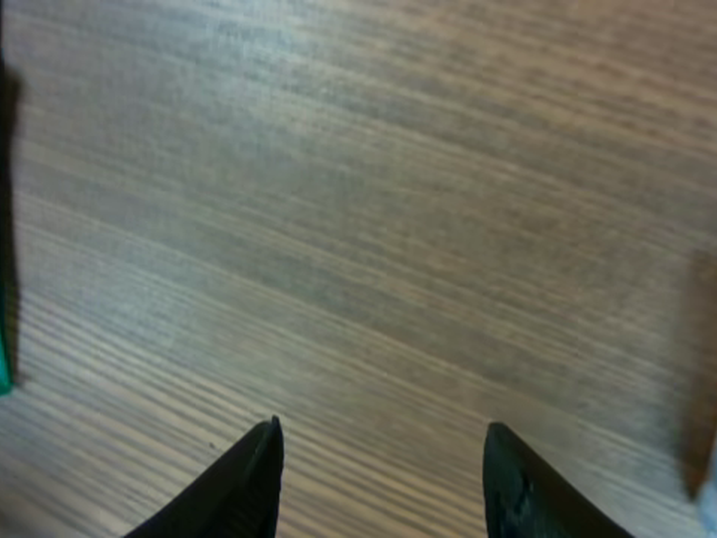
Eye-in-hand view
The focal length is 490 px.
what is distance of the spot at pixel [182, 192] to the camera
Reply in plain English.

Somewhere near 17.2 cm.

Does the spot at pixel [191, 316] sit beyond the 40 cm mark from the camera?

No

Quick one: depth of the spot at pixel [584, 139]? Reply in plain English.

Around 12.6 cm.

Estimate how far from the lens the spot at pixel [634, 78] is. Reply in plain English.

Maybe 11.9 cm.

In this picture, how far from the camera is the spot at pixel [36, 166]? Reply in plain English.

19.1 cm from the camera.

How far does the camera sit from the spot at pixel [649, 214]? Reply in plain English.

Close to 12.6 cm.

Along the viewing direction, how far away is the spot at pixel [330, 368]? Reply in plain English.

The spot at pixel [330, 368] sits about 17.0 cm away.

